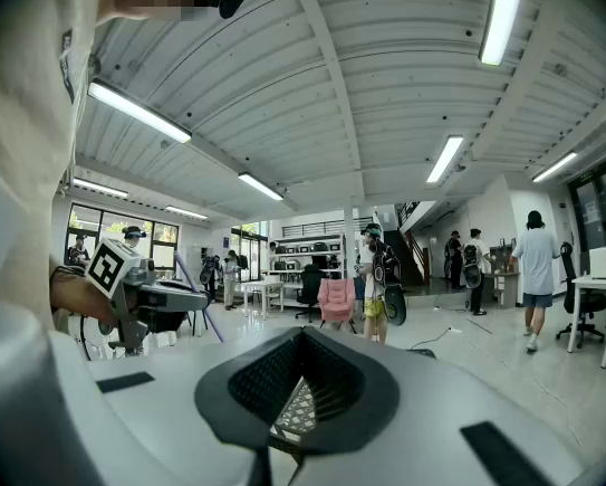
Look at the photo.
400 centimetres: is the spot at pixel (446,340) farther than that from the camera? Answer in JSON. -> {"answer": false}
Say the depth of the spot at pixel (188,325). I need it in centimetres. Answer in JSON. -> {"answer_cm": 255.3}
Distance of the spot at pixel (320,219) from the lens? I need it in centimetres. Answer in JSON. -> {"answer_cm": 507.8}
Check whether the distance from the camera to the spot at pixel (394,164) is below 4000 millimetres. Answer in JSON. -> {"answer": true}
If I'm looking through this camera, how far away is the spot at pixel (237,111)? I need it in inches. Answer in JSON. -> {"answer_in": 63.6}
